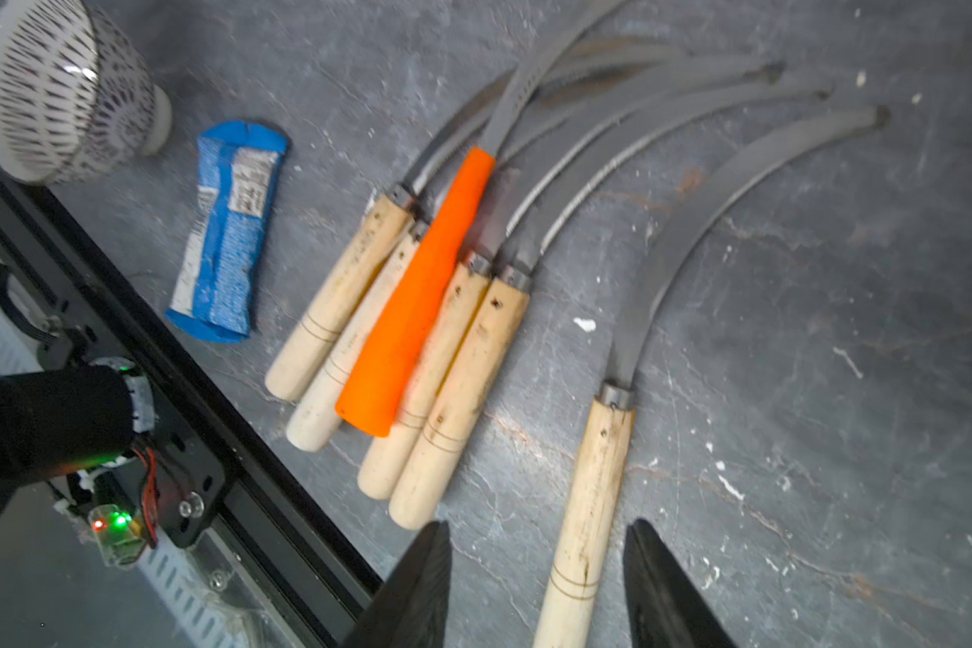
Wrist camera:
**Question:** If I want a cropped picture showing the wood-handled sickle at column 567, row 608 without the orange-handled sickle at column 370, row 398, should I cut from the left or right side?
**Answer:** left

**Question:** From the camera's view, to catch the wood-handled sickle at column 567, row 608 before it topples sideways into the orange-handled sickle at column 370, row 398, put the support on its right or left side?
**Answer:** left

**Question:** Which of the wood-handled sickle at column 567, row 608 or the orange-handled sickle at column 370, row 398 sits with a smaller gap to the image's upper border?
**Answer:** the orange-handled sickle

